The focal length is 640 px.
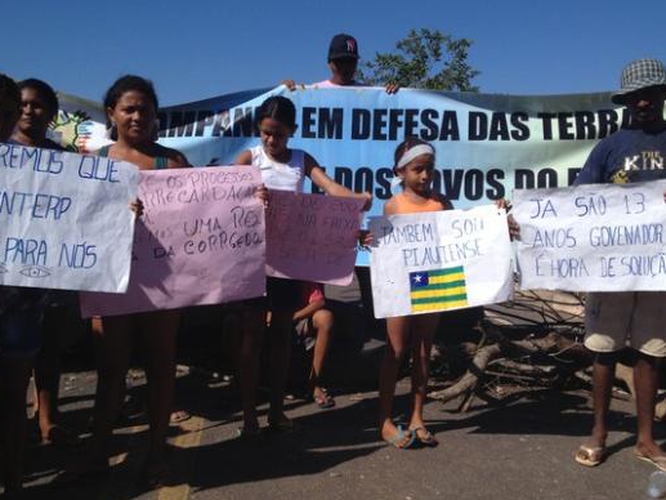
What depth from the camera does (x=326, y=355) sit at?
4.77 metres

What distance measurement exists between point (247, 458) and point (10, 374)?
1.35 metres

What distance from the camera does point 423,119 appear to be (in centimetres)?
565

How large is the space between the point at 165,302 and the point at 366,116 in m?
3.08

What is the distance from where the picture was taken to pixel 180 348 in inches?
220

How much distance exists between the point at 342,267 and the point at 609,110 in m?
3.26

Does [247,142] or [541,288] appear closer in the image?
[541,288]

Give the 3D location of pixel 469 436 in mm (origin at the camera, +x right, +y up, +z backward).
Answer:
(854, -1163, -3992)

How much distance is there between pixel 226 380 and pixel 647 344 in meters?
3.16

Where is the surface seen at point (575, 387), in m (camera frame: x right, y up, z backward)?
(1.90, -1.07, -4.98)

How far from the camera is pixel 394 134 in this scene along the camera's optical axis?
18.5 feet

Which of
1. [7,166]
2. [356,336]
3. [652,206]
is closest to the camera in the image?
[7,166]

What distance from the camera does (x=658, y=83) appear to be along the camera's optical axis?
3.29 meters

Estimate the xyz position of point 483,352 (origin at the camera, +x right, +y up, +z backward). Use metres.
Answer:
(1.13, -0.77, -4.79)

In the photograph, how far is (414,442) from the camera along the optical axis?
3728 millimetres

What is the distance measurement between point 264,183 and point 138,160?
2.75 feet

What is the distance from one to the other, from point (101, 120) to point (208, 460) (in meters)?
3.60

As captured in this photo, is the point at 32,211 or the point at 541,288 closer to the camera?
the point at 32,211

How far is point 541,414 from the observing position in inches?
175

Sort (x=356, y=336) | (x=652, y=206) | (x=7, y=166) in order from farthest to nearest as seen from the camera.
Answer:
1. (x=356, y=336)
2. (x=652, y=206)
3. (x=7, y=166)

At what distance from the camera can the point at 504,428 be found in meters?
4.15

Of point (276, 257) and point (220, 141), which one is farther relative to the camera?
point (220, 141)

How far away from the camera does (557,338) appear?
500 centimetres
